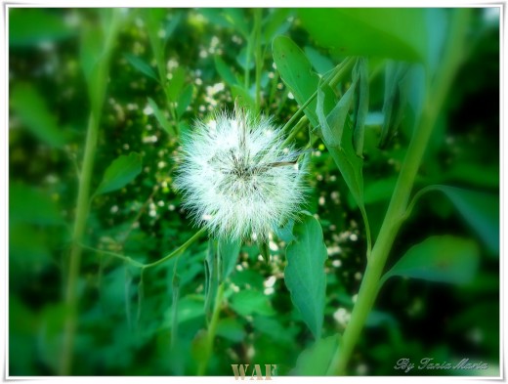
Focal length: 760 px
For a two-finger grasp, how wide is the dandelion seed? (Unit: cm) 4.2 cm
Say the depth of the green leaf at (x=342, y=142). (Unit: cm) 22.5 cm
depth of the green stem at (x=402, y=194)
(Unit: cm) 23.4 cm
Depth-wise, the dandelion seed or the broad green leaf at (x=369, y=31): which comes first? the broad green leaf
